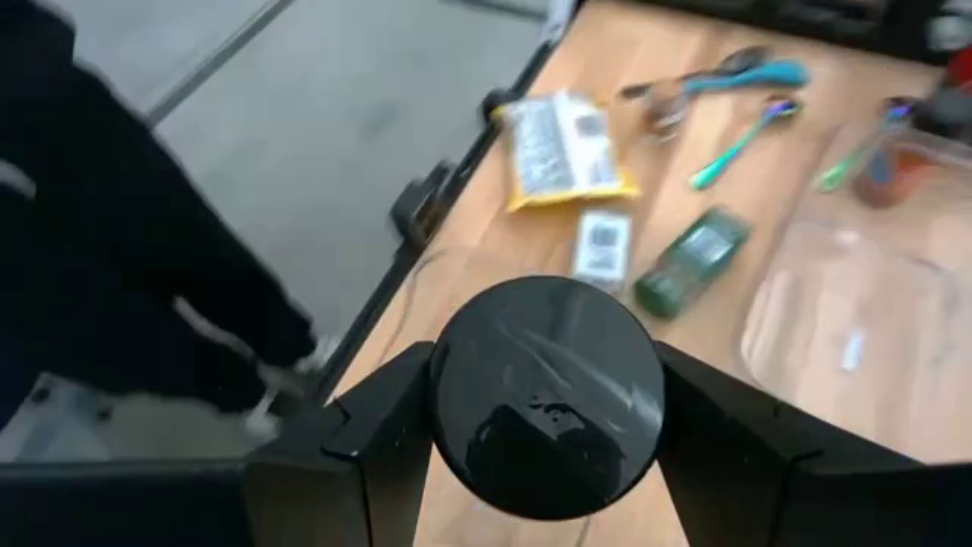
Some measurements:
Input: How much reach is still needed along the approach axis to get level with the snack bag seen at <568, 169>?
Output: 15.0 inches.
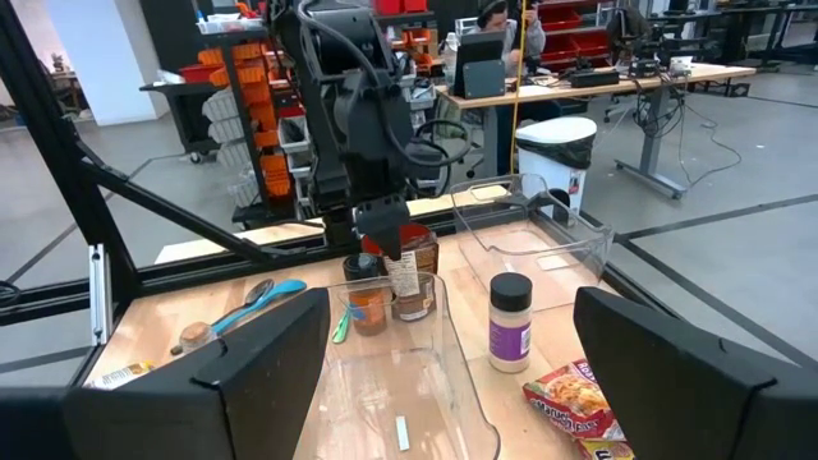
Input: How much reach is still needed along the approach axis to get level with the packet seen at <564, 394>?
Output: 8.6 inches.
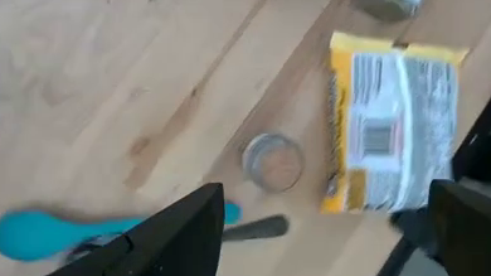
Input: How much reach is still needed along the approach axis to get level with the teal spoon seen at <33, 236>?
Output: 5.6 inches.
